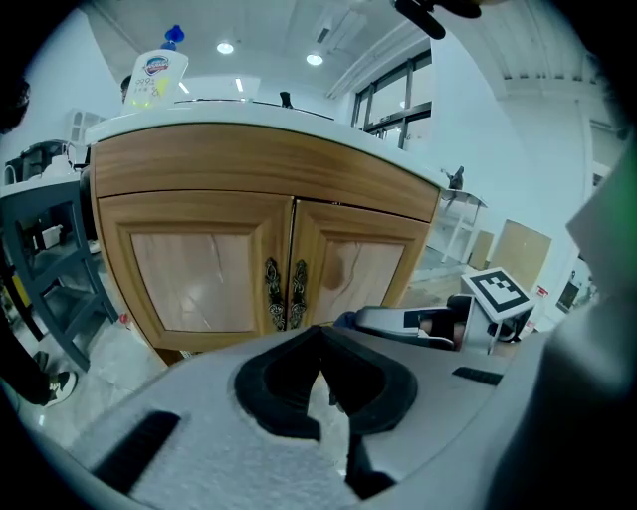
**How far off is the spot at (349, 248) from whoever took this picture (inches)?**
9.1 in.

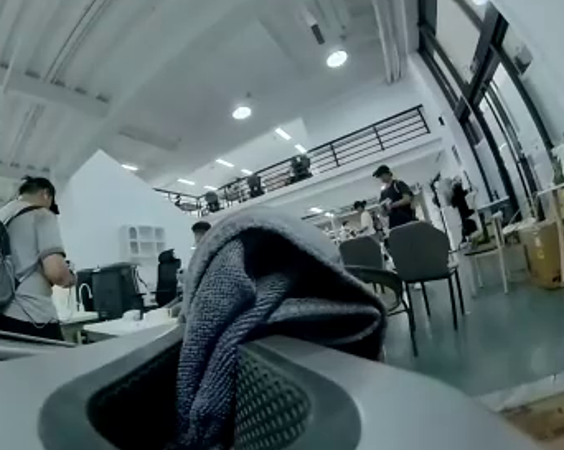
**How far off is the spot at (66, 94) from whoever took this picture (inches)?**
58.3 in.

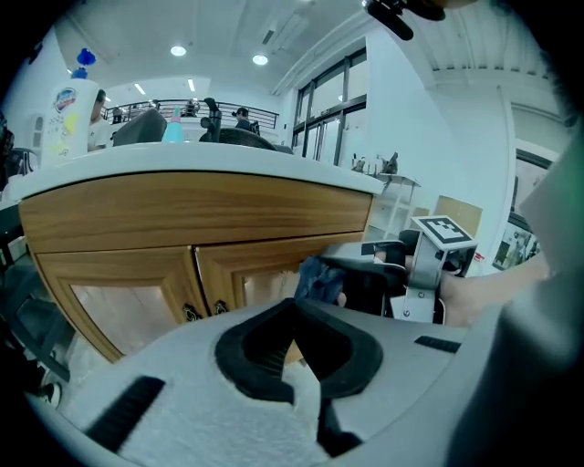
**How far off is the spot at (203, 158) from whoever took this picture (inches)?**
3.9 in.

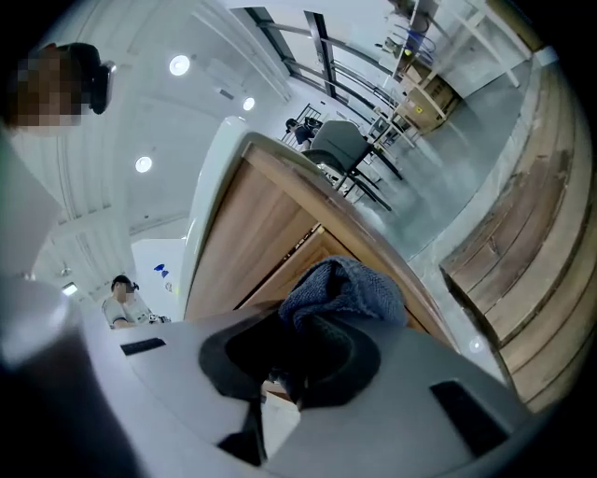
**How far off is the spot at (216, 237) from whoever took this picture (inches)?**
4.9 in.

